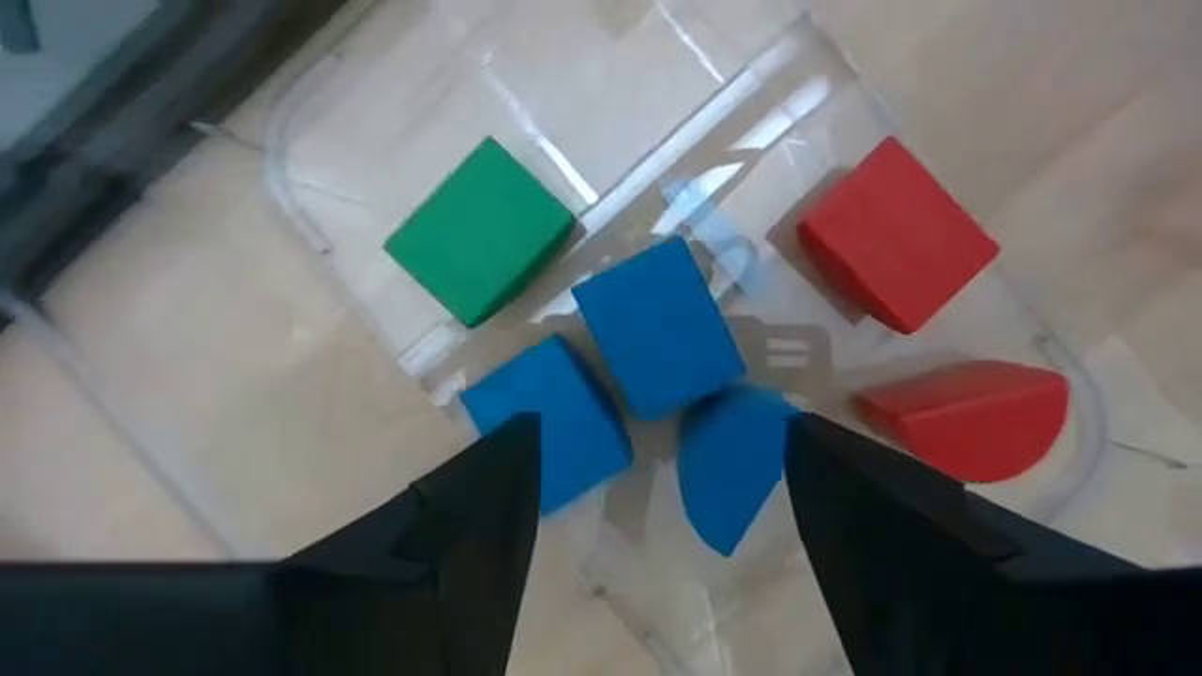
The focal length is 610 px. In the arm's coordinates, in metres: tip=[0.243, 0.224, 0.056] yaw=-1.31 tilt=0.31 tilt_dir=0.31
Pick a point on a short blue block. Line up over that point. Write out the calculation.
Short blue block: at (737, 425)
Spot straight below the gripper: (650, 416)
Error right in the picture ~ 0.019 m
Error up in the picture ~ -0.001 m
Picture right, in the arm's axes = (cos(yaw), sin(yaw)) = (cos(-1.31), sin(-1.31)) = (0.258, -0.966)
Picture up, in the arm's axes = (-sin(yaw), cos(yaw)) = (0.966, 0.258)
Move = error right * picture right + error up * picture up = 0.019 * (0.258, -0.966) + (-0.001) * (0.966, 0.258) = (0.004, -0.019) m
New position = tip + move = (0.243, 0.224) + (0.004, -0.019) = (0.247, 0.205) m
Length of the move = sqrt(0.004**2 + (-0.019)**2) = 0.019 m
Lined up to begin with (within 0.02 m)? 0.019 < 0.02, so yes
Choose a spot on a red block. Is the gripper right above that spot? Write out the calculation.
Red block: at (894, 243)
Spot straight below the gripper: (650, 416)
Error right in the picture ~ 0.060 m
Error up in the picture ~ 0.042 m
Picture right, in the arm's axes = (cos(yaw), sin(yaw)) = (cos(-1.31), sin(-1.31)) = (0.258, -0.966)
Picture up, in the arm's axes = (-sin(yaw), cos(yaw)) = (0.966, 0.258)
Move = error right * picture right + error up * picture up = 0.060 * (0.258, -0.966) + 0.042 * (0.966, 0.258) = (0.056, -0.047) m
New position = tip + move = (0.243, 0.224) + (0.056, -0.047) = (0.299, 0.177) m
Length of the move = sqrt(0.056**2 + (-0.047)**2) = 0.073 m
Lined up (within 0.02 m)? 0.073 >= 0.02, so no
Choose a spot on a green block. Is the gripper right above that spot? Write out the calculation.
Green block: at (481, 235)
Spot straight below the gripper: (650, 416)
Error right in the picture ~ -0.042 m
Error up in the picture ~ 0.044 m
Picture right, in the arm's axes = (cos(yaw), sin(yaw)) = (cos(-1.31), sin(-1.31)) = (0.258, -0.966)
Picture up, in the arm's axes = (-sin(yaw), cos(yaw)) = (0.966, 0.258)
Move = error right * picture right + error up * picture up = -0.042 * (0.258, -0.966) + 0.044 * (0.966, 0.258) = (0.032, 0.052) m
New position = tip + move = (0.243, 0.224) + (0.032, 0.052) = (0.275, 0.276) m
Length of the move = sqrt(0.032**2 + 0.052**2) = 0.061 m
Lined up (within 0.02 m)? 0.061 >= 0.02, so no
